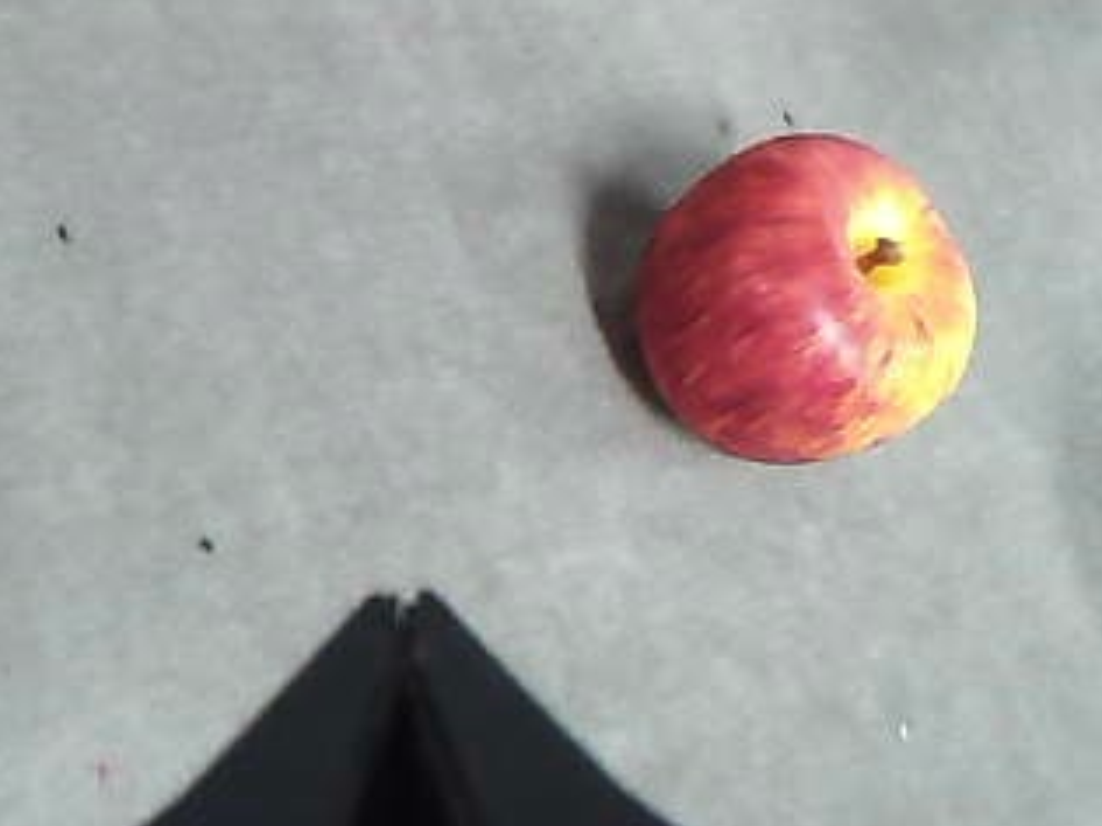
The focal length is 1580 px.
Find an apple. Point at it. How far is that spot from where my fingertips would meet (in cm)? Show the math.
Where the fingertips would meet: pixel (413, 705), depth ~ 12.3 cm
Apple: pixel (806, 295), depth ~ 35.3 cm
Forward = object depth - fingertip depth = 35.3 - 12.3 = 23.0 cm
Right of the fingertips ~ 8.9 cm
Down from the fingertips ~ -3.6 cm
Total distance = sqrt(forward**2 + right**2 + down**2) = sqrt(23.0**2 + 8.9**2 + (-3.6)**2) = 24.9 cm
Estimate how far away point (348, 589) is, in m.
0.34
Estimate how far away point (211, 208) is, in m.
0.35
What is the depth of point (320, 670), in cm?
11.4
